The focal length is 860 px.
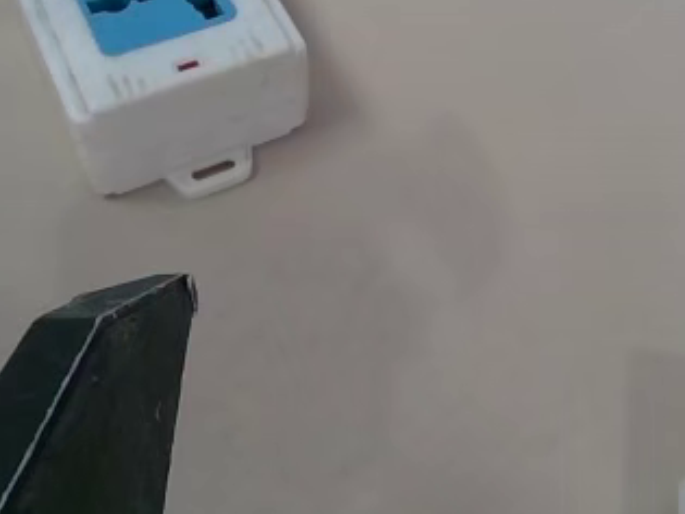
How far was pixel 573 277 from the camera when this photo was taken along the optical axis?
0.20 metres

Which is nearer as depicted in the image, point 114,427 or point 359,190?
point 114,427

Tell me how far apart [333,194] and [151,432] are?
0.12 m

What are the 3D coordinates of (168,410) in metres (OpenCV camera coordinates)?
(-0.019, 0.017, 0.098)

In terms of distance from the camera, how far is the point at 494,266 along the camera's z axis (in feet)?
0.66

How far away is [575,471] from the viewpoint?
17.8 centimetres

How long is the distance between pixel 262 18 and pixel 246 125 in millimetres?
25

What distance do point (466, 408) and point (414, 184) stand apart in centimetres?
5.9

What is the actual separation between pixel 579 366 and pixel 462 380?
0.090 feet

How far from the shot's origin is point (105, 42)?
19.2 centimetres

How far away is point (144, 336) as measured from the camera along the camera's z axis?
8.9 centimetres

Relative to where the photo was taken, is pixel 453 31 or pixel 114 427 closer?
pixel 114 427

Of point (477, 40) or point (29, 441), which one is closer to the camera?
point (29, 441)

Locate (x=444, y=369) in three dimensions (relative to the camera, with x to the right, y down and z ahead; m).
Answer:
(0.022, 0.024, 0.187)

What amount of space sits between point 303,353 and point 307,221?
0.03 metres

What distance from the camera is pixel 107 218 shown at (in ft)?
0.66

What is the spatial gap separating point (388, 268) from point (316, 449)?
1.82 inches

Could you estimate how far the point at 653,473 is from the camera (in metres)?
0.18

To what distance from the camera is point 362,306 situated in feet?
0.63

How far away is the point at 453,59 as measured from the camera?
0.772 feet

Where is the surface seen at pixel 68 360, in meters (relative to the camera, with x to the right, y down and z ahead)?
(-0.023, 0.009, 0.074)
